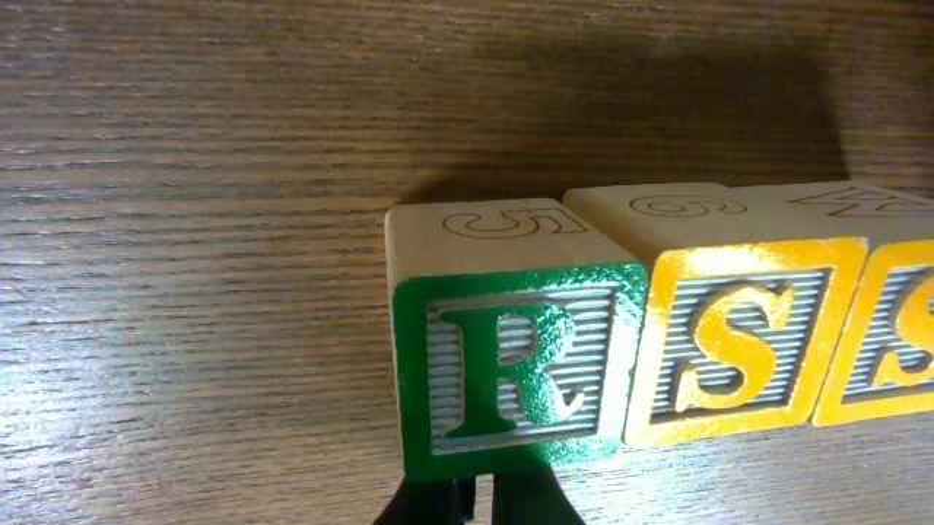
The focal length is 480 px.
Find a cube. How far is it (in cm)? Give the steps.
Location: (517, 289)
Opposite edges: (394, 344), (640, 324)
Apparent span = sqrt((640 - 394)**2 + (344 - 324)**2) = 247 px
True span ~ 3.0 cm
Distance = focal length * true span / apparent span = 480 * 3.0 / 247 = 5.8 cm
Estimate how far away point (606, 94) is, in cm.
7.8
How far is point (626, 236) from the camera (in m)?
0.063
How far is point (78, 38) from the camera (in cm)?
6.3
